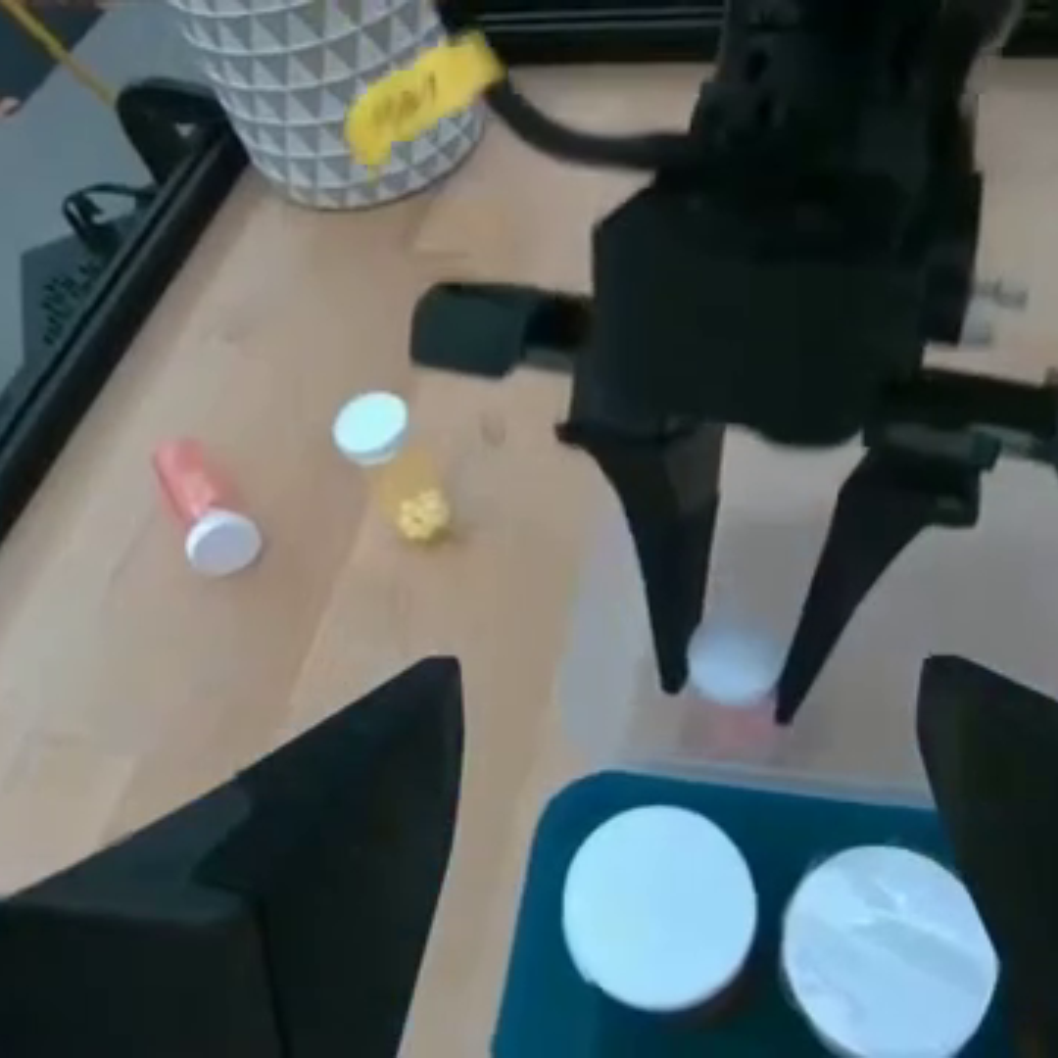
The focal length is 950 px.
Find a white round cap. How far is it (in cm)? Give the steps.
Location: (656, 886)
Endpoints: (562, 909), (756, 909)
Apparent size = 756 - 562 = 194 px
True size ≈ 4.4 cm
Distance = focal length * true size / apparent size = 950 * 4.4 / 194 = 21.5 cm
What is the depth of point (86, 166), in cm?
214.7
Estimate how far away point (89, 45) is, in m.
2.438
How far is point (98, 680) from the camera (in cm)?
35.6
